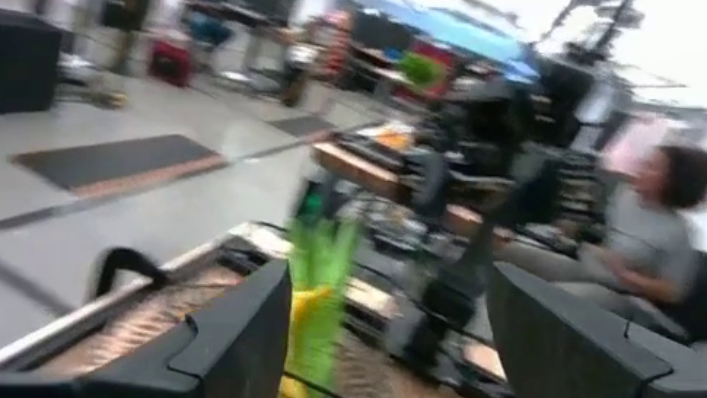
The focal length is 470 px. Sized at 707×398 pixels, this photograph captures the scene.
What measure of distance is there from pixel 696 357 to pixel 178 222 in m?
2.589

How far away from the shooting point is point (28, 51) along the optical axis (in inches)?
110.33

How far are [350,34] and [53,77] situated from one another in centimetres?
314.3

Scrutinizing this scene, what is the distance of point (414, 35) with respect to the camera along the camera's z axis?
5150 mm

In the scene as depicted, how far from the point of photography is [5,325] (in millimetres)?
1501

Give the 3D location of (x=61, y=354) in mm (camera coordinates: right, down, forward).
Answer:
(-308, 165, 495)

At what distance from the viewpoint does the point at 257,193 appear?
319.1 centimetres

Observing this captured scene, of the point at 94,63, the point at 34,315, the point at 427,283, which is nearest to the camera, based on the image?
the point at 427,283

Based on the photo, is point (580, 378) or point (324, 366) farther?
point (324, 366)

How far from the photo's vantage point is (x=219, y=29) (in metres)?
5.319

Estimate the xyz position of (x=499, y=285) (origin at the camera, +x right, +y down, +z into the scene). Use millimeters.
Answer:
(31, 18, 99)

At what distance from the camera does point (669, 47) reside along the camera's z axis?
13.435 feet

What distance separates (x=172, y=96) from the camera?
4.446m

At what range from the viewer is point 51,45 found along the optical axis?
2.930m

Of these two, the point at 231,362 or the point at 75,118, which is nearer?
the point at 231,362

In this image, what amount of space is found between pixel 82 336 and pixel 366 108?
5.148 metres

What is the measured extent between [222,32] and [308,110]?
1295 mm

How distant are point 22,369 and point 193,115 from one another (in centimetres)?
392.5

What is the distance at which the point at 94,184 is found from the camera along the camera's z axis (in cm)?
250.0

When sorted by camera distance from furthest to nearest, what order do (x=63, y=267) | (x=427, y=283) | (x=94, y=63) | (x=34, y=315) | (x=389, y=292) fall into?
1. (x=94, y=63)
2. (x=63, y=267)
3. (x=34, y=315)
4. (x=389, y=292)
5. (x=427, y=283)

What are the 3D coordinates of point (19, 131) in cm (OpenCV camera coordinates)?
(-192.7, -38.7, 270.9)

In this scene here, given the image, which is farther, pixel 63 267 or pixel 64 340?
pixel 63 267

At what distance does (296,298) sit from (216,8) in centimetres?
541.2
